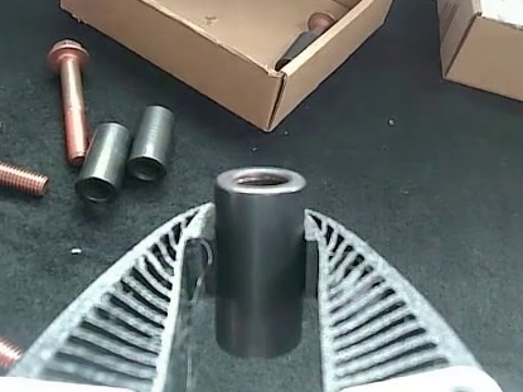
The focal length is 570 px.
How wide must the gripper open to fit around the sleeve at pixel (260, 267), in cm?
Approx. 2.0 cm
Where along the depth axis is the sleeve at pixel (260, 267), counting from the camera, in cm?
Approx. 11.7 cm
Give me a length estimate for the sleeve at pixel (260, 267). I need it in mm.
Approx. 40 mm
